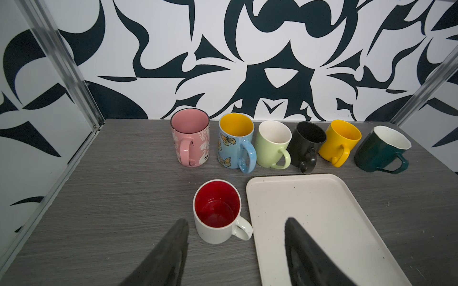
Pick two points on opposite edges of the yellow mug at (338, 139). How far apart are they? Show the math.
Physical size ~ 12.0 cm
Endpoints: (326, 159), (350, 123)
Size in pixels = sqrt((350 - 326)**2 + (159 - 123)**2) = 43 px
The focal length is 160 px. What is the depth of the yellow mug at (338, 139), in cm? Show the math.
Distance from the camera = focal length * physical size / size in pixels = 160 * 12.0 / 43 = 44.7 cm
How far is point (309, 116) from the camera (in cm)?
65.6
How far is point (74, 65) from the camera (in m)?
0.427
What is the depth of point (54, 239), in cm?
28.4
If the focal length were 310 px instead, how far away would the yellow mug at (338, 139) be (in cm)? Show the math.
Distance from the camera = focal length * physical size / size in pixels = 310 * 12.0 / 43 = 86.5 cm
